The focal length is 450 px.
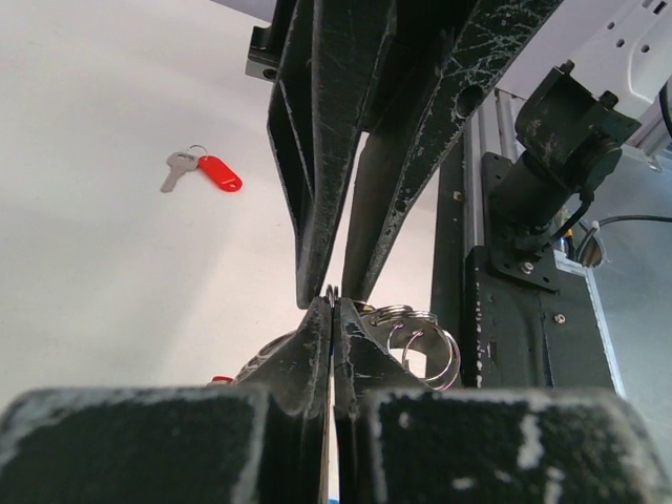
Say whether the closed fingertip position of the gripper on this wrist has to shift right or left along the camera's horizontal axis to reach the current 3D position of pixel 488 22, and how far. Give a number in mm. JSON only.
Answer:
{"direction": "right", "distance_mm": 40}

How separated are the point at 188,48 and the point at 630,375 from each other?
1.866 ft

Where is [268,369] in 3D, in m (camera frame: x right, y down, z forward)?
(-0.013, 0.023, 0.088)

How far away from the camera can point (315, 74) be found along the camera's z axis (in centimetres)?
12.1

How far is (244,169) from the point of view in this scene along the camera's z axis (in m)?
0.42

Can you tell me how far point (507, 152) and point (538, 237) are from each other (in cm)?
16.6

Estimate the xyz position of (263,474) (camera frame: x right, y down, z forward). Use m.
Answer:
(-0.006, 0.017, 0.034)

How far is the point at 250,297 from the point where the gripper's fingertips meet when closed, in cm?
18.9

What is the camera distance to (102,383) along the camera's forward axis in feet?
0.85

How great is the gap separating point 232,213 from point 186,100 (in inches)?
6.56

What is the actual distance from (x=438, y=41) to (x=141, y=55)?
1.556ft

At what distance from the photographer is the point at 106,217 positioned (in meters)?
0.34

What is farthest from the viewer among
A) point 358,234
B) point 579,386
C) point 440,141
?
point 579,386

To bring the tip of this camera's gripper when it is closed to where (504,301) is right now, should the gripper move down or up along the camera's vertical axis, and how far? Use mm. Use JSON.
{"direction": "down", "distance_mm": 25}

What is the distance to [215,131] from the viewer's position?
444 mm

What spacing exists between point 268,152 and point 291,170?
11.25 inches

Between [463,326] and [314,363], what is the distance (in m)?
0.31

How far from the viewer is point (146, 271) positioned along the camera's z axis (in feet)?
1.04

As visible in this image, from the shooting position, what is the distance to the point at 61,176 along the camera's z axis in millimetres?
354

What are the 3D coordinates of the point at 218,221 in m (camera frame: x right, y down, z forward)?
(-0.095, -0.025, 0.368)

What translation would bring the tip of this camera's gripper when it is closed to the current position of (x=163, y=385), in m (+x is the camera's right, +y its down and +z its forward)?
(-0.102, 0.061, 0.120)

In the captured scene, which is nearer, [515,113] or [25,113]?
[25,113]

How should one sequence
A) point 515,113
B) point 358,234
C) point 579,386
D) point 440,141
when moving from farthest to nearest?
point 515,113
point 579,386
point 358,234
point 440,141

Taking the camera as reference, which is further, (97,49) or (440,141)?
(97,49)

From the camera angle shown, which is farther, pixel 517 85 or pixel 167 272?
pixel 517 85

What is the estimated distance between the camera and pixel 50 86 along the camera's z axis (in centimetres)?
42.1

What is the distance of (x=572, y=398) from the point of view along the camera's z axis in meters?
0.03
